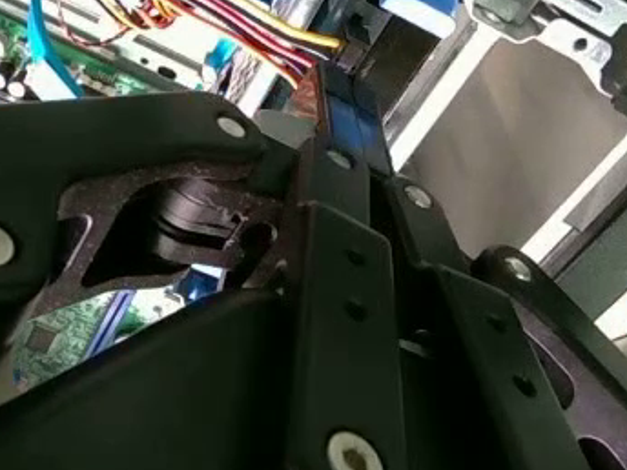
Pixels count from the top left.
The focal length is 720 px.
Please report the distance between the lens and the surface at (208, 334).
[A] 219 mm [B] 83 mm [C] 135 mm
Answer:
B
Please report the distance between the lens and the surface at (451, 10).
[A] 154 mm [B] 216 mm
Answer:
A
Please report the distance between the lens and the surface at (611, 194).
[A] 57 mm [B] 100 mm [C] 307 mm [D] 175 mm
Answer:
D
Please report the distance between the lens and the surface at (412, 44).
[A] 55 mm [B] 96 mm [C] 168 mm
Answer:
C
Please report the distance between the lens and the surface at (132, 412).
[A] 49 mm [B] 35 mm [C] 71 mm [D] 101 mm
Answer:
C
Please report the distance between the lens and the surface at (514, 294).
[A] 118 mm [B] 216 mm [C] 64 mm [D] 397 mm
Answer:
A
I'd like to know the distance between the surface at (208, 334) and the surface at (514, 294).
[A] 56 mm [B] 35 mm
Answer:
A
